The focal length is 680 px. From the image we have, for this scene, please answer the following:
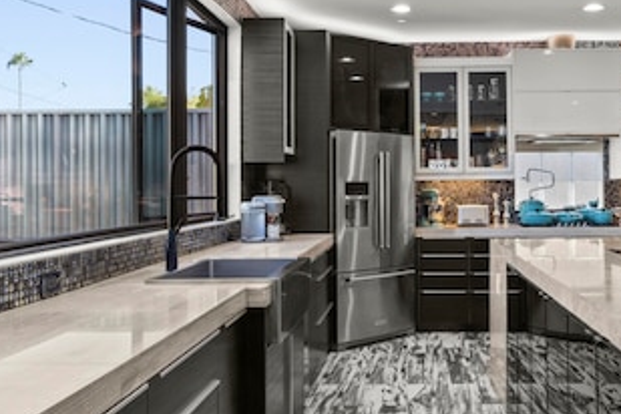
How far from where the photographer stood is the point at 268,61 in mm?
5146

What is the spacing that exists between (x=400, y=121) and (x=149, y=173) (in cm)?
278

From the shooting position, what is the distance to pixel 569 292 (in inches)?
81.6

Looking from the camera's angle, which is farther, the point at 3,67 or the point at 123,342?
the point at 3,67

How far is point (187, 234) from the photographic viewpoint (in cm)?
383

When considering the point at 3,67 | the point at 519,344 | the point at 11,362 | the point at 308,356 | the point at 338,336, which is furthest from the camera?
the point at 338,336

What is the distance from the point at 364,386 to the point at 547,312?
2.04m

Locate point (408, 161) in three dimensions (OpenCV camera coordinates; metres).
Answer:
(0.88, -0.40, 5.89)

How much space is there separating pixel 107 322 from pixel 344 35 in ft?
13.9

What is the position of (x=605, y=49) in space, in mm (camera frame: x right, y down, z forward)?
(2682, -1431, 5839)

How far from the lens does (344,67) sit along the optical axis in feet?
18.4

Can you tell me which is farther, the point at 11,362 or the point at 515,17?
the point at 515,17

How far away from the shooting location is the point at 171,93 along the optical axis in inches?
157

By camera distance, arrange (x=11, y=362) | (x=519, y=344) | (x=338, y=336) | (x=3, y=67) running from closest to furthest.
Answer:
(x=11, y=362) → (x=3, y=67) → (x=519, y=344) → (x=338, y=336)

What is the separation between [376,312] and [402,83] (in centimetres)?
201

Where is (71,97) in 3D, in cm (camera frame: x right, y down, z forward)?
(-107, -50, 322)

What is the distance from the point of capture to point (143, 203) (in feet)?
12.1

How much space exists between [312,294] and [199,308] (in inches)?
82.4

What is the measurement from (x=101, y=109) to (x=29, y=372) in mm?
2273

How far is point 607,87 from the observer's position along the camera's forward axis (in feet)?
19.1

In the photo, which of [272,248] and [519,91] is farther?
[519,91]

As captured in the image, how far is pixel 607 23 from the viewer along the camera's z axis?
5583 millimetres

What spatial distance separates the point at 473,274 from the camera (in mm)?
5819
